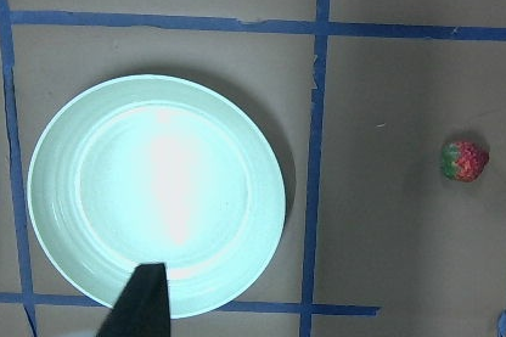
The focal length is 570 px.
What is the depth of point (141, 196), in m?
0.455
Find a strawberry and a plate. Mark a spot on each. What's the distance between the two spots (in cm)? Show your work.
Strawberry: at (464, 159), depth ≈ 42.4 cm
Plate: at (153, 169), depth ≈ 44.9 cm
Difference in the image plane ≈ 23.7 cm
Depth difference = 44.9 - 42.4 = 2.5 cm
Straight-line distance = √(difference in the image plane² + depth difference²) = √(23.7² + 2.5²) = 23.8 cm
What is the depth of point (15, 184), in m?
0.459
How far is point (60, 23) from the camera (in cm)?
42.6
